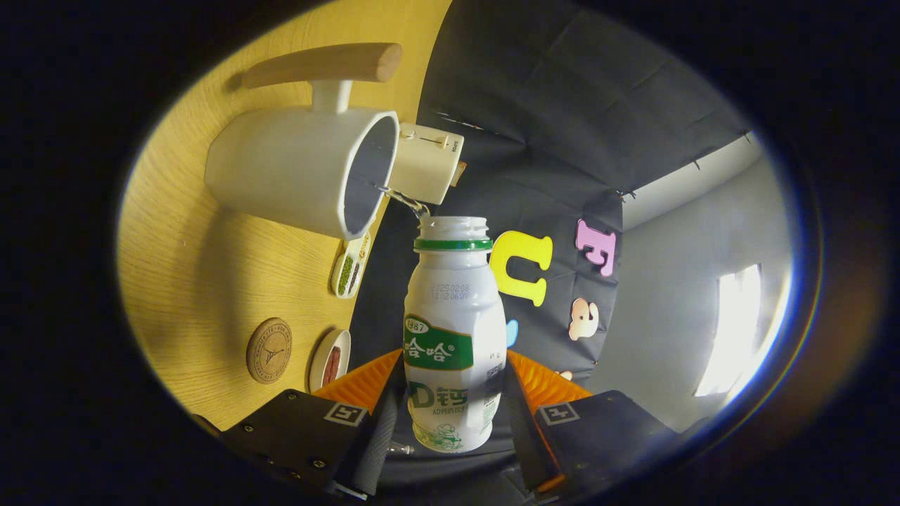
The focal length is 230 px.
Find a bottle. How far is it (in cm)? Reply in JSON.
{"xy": [454, 318], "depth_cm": 10.1}
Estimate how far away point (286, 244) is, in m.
0.202
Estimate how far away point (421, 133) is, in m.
0.475
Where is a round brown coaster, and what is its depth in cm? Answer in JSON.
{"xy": [270, 339], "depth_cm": 18.0}
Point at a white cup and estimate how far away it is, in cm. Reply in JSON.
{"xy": [298, 159], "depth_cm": 8.0}
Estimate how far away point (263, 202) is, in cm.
9.5
